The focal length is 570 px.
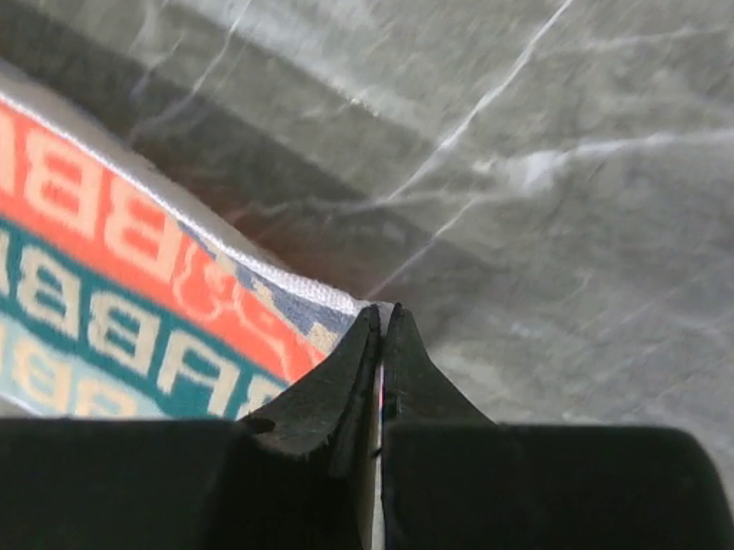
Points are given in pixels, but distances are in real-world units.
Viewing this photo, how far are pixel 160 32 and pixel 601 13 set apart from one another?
0.14 meters

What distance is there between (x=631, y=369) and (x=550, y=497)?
0.19 metres

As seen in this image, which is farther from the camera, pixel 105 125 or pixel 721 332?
pixel 105 125

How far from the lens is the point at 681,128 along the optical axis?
0.15 meters

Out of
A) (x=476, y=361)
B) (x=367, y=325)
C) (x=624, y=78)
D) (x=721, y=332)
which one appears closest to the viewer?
(x=367, y=325)

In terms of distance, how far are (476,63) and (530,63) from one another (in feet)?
0.05

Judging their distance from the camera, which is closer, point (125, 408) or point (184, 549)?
point (184, 549)

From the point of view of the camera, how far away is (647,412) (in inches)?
7.99

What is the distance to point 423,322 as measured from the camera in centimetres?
21.7

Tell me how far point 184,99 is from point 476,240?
11.6cm

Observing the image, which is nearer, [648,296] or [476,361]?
[648,296]

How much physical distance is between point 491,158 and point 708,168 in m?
0.06

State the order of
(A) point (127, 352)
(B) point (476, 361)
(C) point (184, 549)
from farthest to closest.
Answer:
(A) point (127, 352)
(B) point (476, 361)
(C) point (184, 549)

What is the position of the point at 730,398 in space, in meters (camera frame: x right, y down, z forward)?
(0.127, 0.043, 0.189)

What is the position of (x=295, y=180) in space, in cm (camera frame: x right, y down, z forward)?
(-2.6, -3.5, 20.6)

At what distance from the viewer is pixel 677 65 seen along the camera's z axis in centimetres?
14.7

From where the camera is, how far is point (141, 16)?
0.639 feet

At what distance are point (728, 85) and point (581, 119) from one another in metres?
0.04

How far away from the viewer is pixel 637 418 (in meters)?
0.21

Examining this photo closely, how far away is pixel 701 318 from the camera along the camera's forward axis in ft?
0.59

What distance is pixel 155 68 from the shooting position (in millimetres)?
203

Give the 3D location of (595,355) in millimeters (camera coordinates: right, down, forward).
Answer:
(82, 29, 199)

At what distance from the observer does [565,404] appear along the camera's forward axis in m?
0.21
